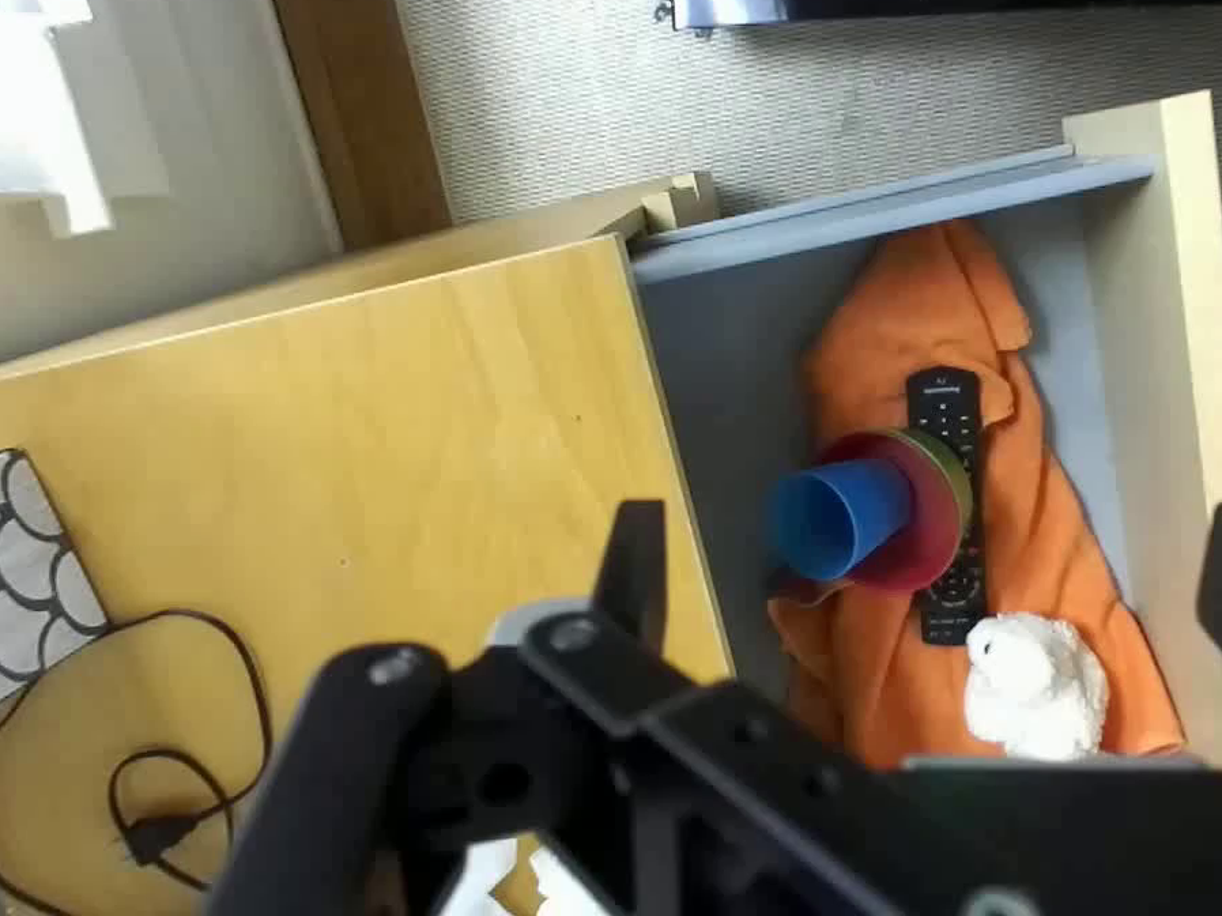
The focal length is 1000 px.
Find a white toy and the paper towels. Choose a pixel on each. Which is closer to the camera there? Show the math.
White toy: at (1038, 683), depth: about 70.1 cm
Paper towels: at (489, 874), depth: about 59.7 cm
Depths: 59.7 < 70.1
Closer: paper towels
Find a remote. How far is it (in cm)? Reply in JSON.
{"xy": [946, 407], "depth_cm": 70.8}
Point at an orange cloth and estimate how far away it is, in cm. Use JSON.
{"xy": [892, 346], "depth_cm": 70.8}
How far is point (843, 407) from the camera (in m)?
0.728
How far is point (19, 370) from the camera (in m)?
0.540
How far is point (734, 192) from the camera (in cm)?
124.3
